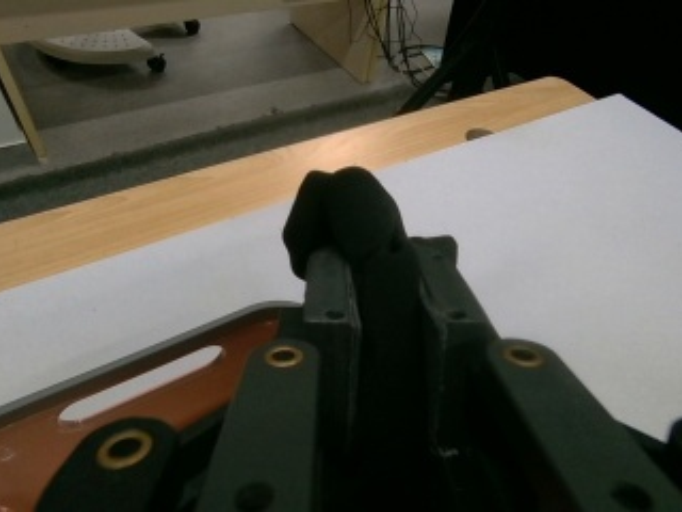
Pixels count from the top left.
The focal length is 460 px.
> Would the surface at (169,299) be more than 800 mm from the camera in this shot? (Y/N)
N
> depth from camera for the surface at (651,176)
It's 546 mm away.
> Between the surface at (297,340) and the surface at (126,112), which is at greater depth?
The surface at (126,112) lies farther out.
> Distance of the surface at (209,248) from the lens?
The surface at (209,248) sits about 385 mm away.
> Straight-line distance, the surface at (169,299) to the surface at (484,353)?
About 314 mm apart.
